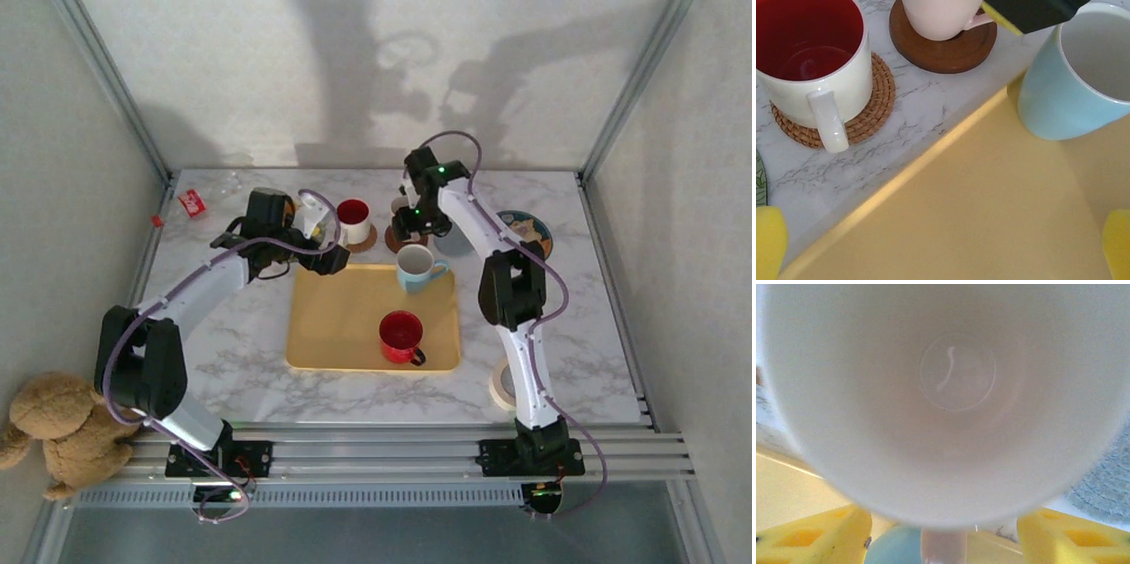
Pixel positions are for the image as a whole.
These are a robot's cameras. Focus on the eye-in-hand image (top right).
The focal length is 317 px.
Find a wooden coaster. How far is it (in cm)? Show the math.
Location: (943, 52)
Endpoints: (889, 26), (988, 55)
Apparent span = √((988 - 889)² + (55 - 26)²) = 103 px
Physical span ≈ 10.1 cm
Depth = focal length × physical span / apparent span = 317 × 10.1 / 103 = 31.1 cm
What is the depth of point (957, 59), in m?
0.31
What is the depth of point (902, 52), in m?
0.30
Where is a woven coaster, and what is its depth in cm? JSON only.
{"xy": [876, 100], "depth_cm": 28.0}
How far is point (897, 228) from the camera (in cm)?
24.4
